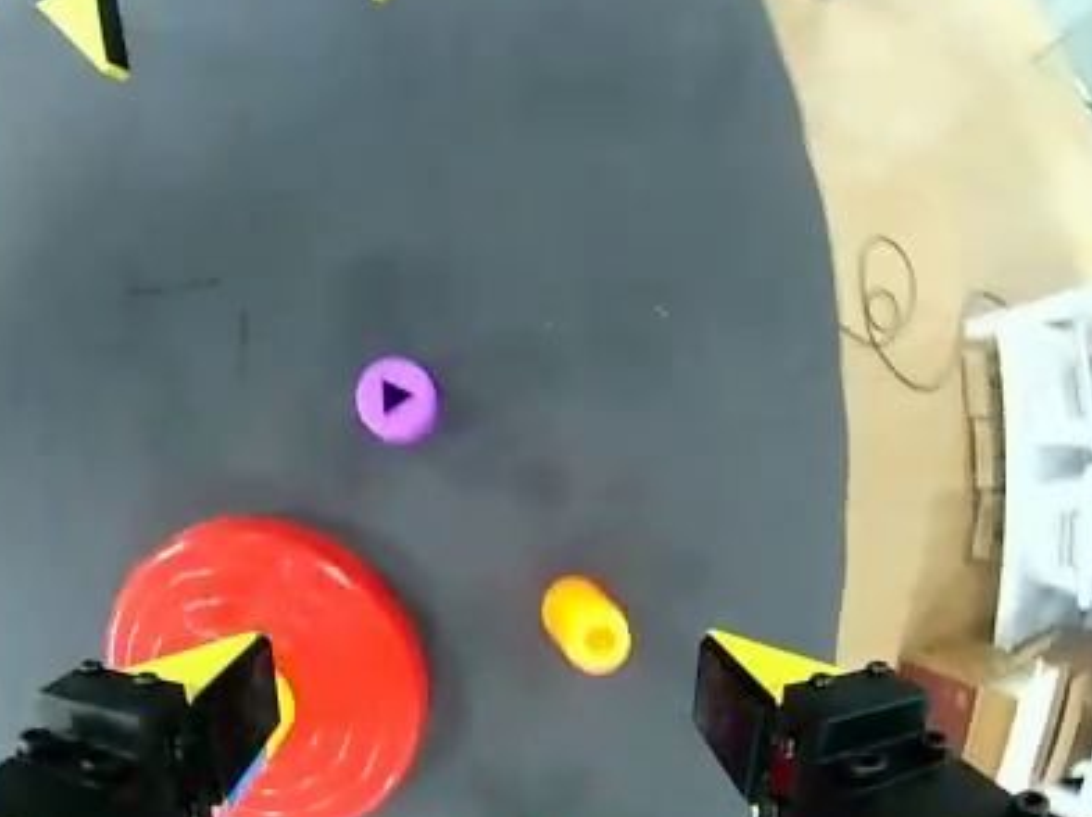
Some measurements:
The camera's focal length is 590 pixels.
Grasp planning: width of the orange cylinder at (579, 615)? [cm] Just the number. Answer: 3.0
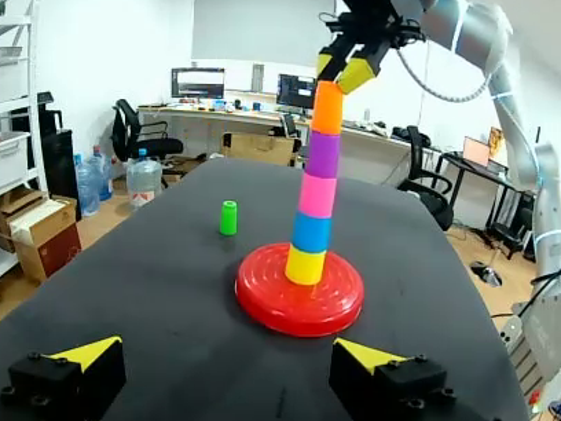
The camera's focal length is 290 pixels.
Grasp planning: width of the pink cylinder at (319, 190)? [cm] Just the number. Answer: 3.9
